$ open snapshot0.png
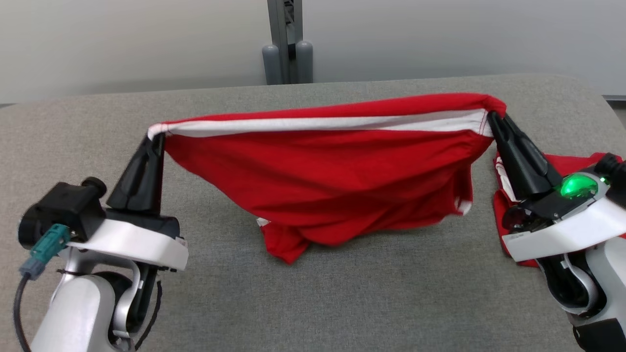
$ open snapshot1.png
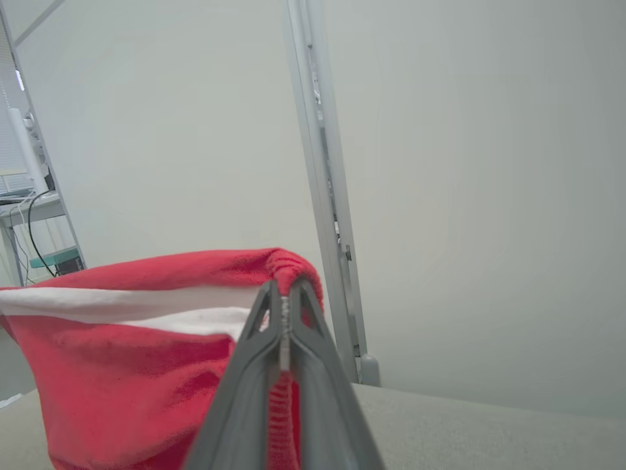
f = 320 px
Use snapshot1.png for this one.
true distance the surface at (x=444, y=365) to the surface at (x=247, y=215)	559 mm.
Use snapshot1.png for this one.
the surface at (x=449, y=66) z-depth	597 mm.
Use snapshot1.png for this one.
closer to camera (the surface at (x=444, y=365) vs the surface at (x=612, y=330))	The surface at (x=612, y=330).
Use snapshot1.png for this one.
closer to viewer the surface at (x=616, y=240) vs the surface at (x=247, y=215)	The surface at (x=616, y=240).
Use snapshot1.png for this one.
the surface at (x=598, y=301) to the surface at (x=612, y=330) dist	53 mm.
